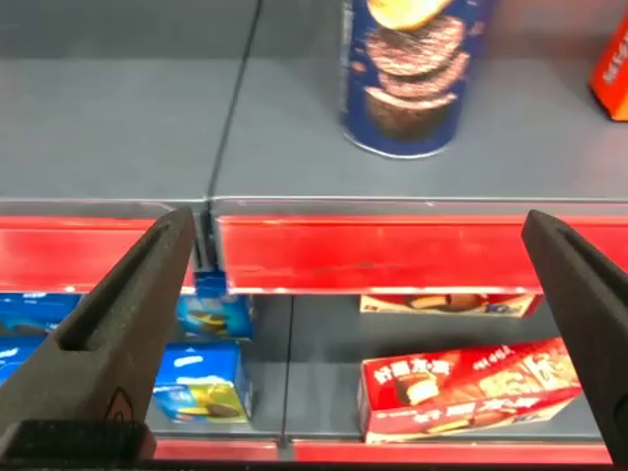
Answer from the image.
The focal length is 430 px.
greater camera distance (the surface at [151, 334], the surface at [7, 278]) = the surface at [7, 278]
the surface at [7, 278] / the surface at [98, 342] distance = 18.4 cm
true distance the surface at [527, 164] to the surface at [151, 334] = 19.9 cm
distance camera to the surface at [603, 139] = 22.5 cm
